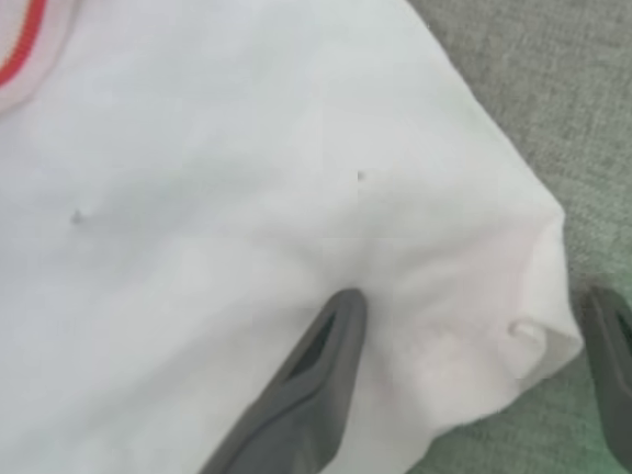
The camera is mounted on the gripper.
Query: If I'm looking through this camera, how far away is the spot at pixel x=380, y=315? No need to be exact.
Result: 10cm.
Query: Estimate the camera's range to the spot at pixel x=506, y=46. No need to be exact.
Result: 10cm.
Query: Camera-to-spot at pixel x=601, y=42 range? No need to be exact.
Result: 10cm.
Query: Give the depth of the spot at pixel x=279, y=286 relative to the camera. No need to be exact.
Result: 10cm.
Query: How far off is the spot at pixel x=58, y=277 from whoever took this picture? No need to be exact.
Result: 11cm.
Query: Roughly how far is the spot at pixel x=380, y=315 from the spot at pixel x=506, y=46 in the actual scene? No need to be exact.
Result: 6cm.
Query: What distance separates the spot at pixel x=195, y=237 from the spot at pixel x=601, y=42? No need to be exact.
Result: 8cm.
